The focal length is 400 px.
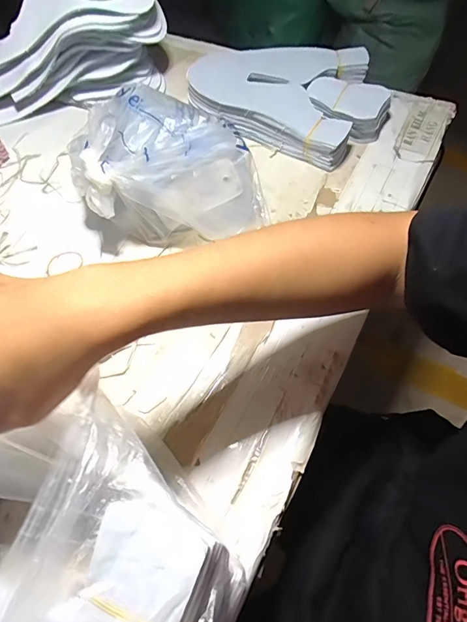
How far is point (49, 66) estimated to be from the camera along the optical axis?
0.59 m

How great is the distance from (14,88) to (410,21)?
4.781 ft

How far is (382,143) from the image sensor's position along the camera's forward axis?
0.59 metres

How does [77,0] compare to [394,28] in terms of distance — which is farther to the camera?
[394,28]

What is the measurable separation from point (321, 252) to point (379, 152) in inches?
15.42

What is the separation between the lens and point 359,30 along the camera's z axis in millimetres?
1732

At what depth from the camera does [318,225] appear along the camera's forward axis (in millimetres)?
286

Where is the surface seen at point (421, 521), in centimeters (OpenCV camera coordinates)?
(15.5, 17.4, 33.3)

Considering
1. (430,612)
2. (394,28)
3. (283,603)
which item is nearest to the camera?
(430,612)

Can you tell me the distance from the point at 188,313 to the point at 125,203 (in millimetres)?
260

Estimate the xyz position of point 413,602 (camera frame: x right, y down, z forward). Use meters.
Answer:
(0.143, 0.232, 0.322)

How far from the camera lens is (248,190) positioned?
1.601 feet

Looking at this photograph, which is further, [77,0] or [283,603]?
[77,0]

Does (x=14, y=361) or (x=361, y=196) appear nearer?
(x=14, y=361)

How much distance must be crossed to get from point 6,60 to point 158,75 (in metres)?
0.23

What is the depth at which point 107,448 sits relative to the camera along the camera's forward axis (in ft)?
0.74

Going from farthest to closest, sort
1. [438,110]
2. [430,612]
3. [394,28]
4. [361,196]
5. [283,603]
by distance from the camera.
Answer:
[394,28] → [438,110] → [361,196] → [283,603] → [430,612]

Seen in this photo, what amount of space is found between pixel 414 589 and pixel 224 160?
444mm

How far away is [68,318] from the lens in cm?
22.0

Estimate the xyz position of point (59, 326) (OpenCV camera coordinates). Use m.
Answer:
(-0.094, 0.009, 0.218)

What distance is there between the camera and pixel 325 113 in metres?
0.59

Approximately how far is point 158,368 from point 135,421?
57 mm

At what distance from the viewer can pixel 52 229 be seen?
20.38 inches
